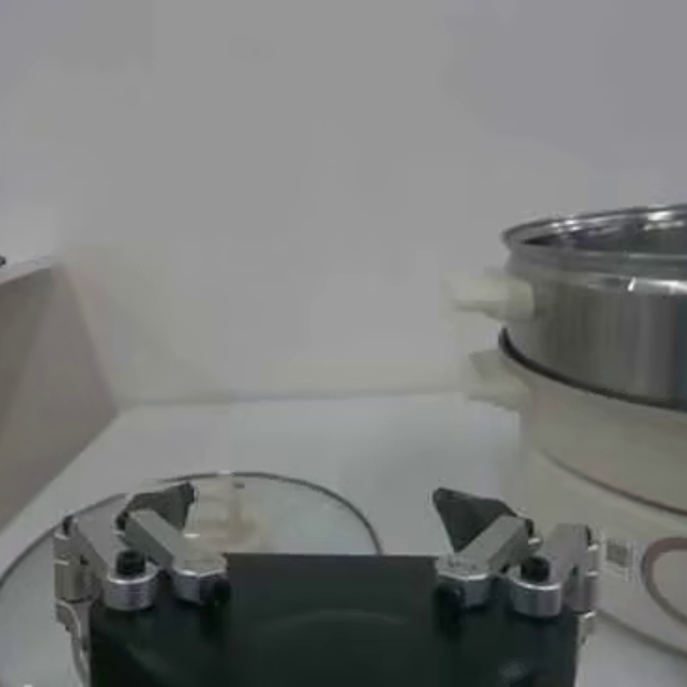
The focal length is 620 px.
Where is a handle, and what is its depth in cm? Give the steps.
Position in the image: (495, 294)
Edges: (450, 295), (532, 295)
Size in the image = 532 - 450 = 82 px
Physical size ≈ 4.8 cm
Distance = focal length * physical size / size in the image = 620 * 4.8 / 82 = 36.3 cm
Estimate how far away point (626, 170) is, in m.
0.657
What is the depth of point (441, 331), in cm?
73.0
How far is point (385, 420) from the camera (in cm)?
67.1
